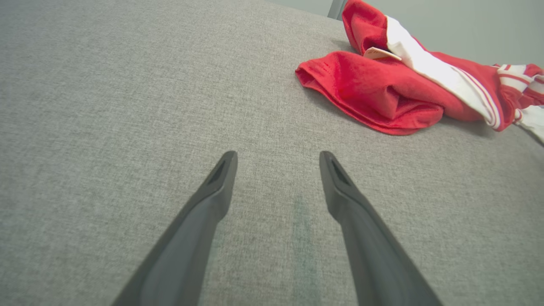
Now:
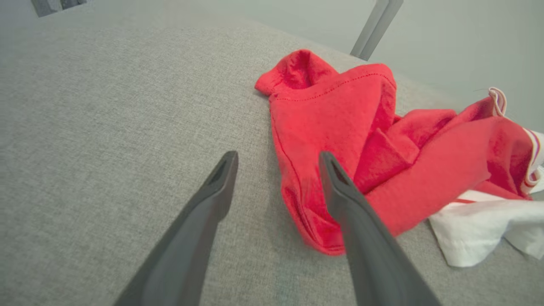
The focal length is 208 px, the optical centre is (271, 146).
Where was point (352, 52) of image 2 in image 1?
[329, 15]
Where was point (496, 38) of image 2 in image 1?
out of view
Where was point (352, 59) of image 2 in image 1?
[327, 19]
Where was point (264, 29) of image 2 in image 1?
out of view
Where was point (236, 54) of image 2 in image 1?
[198, 22]
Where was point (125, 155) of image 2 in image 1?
[79, 142]
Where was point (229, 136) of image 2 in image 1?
[198, 108]
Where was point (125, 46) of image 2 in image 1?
[70, 27]
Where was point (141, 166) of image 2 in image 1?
[99, 151]
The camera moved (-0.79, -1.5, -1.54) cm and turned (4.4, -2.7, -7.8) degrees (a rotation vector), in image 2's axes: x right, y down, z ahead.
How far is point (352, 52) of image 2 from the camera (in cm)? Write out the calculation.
In image 1: (329, 15)
Lens distortion: small
Without the rotation = (329, 15) rotated by (-4.4, 2.7, 7.8) degrees = (353, 44)
Shift in y = 44 - 52 = -8 px, too small to triangulate
Depth: about 67.9 cm
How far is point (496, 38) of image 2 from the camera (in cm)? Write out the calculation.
In image 1: out of view, so can't triangulate
Depth: about 56.6 cm
